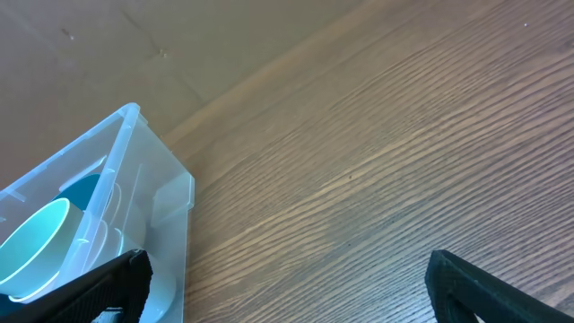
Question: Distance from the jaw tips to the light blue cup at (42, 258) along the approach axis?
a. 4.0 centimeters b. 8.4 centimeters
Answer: b

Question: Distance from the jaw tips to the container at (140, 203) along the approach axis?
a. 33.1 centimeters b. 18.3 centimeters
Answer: b

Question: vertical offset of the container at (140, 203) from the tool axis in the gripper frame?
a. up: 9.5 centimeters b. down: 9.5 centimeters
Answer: b

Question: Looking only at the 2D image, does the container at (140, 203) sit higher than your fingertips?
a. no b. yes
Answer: b

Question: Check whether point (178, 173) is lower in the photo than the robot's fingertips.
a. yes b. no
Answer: b

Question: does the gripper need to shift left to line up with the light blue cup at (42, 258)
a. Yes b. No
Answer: a

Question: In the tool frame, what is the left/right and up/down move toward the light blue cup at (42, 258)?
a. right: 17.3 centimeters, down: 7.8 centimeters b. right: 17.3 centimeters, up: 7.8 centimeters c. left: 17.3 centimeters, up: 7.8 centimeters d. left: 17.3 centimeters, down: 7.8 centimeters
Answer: d

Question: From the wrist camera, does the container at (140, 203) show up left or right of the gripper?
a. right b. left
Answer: b

